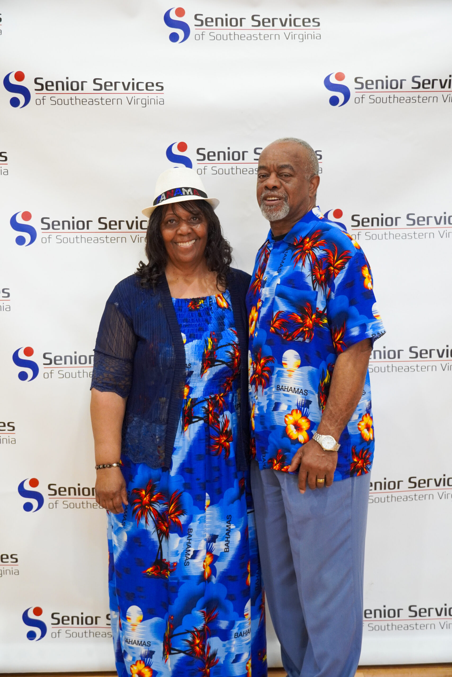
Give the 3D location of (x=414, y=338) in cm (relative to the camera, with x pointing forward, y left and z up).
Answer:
(223, -83, 0)

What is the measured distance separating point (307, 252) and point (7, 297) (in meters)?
1.35

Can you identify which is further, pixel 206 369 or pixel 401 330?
pixel 401 330

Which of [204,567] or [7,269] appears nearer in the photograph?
[204,567]

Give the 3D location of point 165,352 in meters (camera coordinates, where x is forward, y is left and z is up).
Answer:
(1.70, 0.20, -0.05)

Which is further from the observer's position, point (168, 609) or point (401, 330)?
point (401, 330)

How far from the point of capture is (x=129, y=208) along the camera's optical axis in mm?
2176

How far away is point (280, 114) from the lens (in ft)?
7.00

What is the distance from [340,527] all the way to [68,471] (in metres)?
1.25

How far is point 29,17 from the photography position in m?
2.11

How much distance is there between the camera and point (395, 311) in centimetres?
222

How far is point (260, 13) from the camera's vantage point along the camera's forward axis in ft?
6.89

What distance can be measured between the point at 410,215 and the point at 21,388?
1852mm

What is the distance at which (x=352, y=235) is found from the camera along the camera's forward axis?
219 cm

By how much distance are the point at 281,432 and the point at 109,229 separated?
118cm

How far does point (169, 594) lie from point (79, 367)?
3.27 ft

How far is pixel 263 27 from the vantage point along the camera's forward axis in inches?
82.9

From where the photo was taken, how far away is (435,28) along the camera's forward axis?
2121 mm

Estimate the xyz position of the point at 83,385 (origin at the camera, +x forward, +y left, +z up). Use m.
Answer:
(2.22, 0.63, -0.21)

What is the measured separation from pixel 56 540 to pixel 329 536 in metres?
1.31

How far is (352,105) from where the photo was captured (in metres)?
2.14
